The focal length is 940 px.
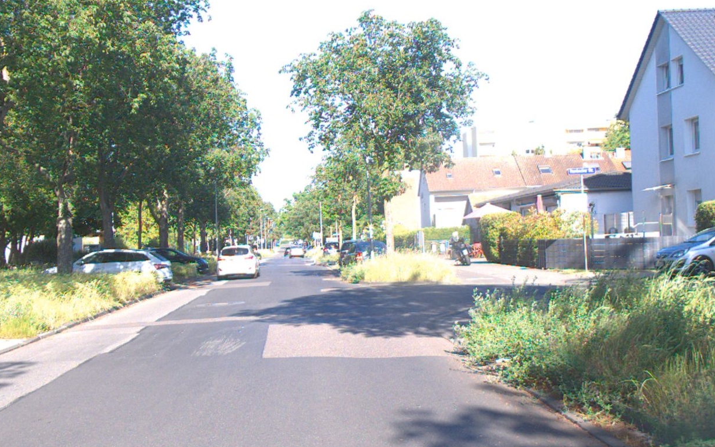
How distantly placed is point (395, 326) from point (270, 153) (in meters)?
49.1

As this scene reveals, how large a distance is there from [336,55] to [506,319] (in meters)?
25.4

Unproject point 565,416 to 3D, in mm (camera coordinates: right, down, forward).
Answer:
(1829, 1621, 8415)

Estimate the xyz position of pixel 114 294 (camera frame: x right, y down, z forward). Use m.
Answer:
(-6.69, 1.85, 25.64)

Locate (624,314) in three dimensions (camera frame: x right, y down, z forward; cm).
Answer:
(262, 85, 941)

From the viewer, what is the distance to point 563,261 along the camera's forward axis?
34353mm

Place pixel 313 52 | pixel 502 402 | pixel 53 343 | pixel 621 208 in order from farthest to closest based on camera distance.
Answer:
pixel 621 208 > pixel 313 52 > pixel 53 343 > pixel 502 402

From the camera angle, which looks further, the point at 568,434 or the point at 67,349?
the point at 67,349

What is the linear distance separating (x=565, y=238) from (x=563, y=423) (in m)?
26.8

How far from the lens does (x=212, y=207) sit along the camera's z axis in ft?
242

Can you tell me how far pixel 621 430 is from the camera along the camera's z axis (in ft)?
25.0

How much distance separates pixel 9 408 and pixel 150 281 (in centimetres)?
2175

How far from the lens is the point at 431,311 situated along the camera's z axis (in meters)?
20.0

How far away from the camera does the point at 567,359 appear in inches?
346

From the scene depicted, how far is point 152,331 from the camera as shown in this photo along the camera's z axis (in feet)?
56.3

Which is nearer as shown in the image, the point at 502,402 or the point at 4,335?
the point at 502,402

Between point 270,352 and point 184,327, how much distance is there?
16.4 ft

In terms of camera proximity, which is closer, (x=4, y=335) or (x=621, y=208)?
(x=4, y=335)

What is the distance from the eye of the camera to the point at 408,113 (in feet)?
110

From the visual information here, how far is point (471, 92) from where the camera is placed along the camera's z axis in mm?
35925

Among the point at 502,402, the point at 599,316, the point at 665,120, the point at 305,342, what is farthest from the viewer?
the point at 665,120

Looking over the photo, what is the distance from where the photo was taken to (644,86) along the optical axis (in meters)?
44.0

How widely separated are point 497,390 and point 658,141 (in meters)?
35.5
